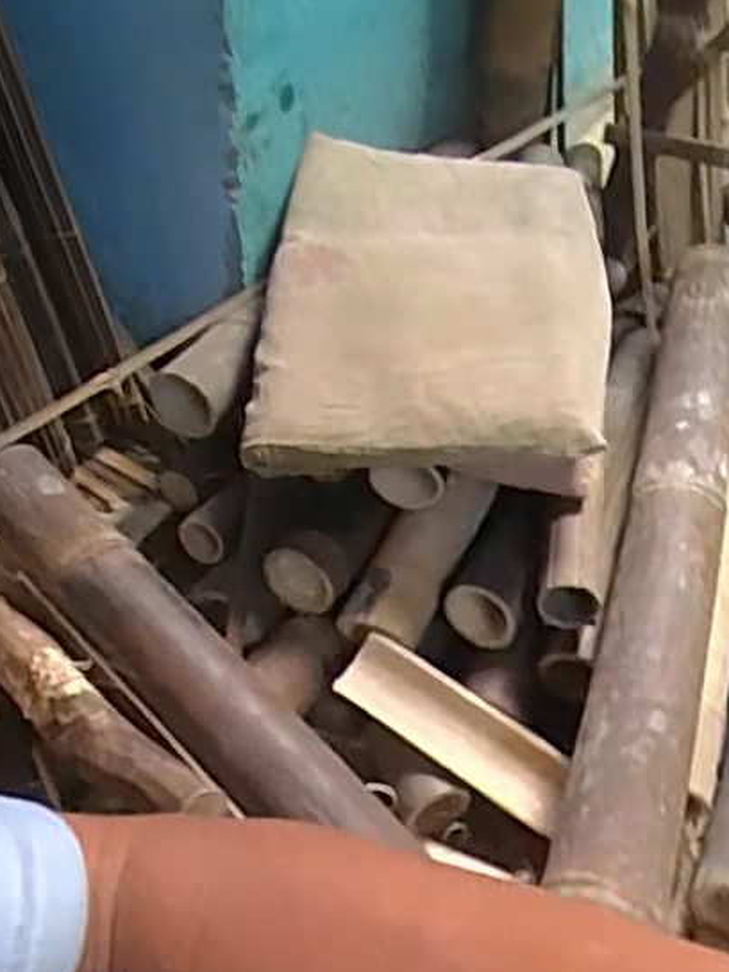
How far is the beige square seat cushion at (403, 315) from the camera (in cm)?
93.0
